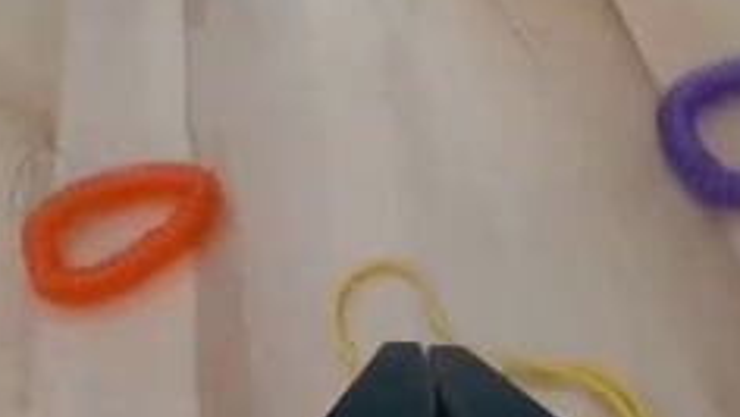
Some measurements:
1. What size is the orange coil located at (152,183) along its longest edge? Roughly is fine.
6 cm
